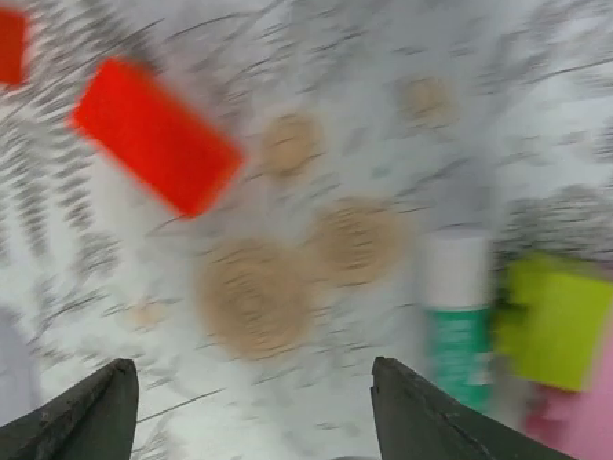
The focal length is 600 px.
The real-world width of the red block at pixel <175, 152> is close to 2.6 cm.
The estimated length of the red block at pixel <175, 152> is 5.1 cm.
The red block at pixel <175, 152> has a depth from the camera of 18.1 cm.
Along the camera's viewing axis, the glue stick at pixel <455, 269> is 18.1 cm out.
